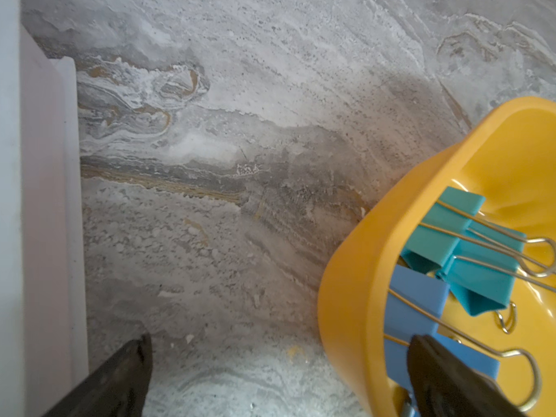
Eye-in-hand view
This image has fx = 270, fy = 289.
**Next target the shallow mustard-yellow plastic tray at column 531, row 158: what gripper-frame move gets the fingertips there, in centimeters? Return JSON. Use signs: + is left and up and forward.**
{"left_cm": -12.4, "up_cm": 3.9, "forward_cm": 6.4}

